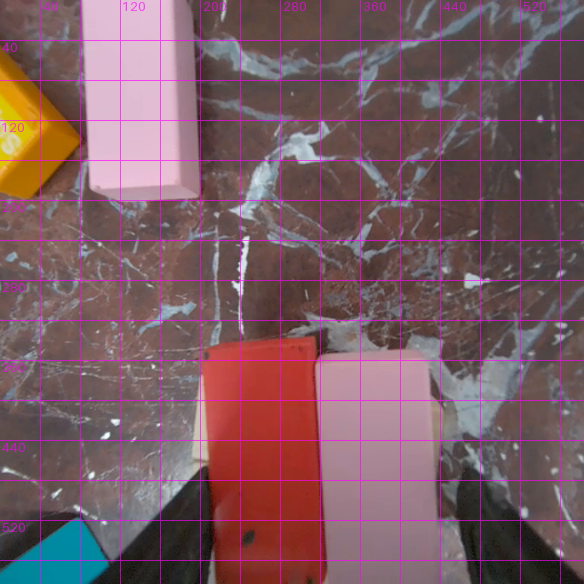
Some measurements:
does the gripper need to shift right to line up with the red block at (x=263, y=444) no
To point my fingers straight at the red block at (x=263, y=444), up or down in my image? up
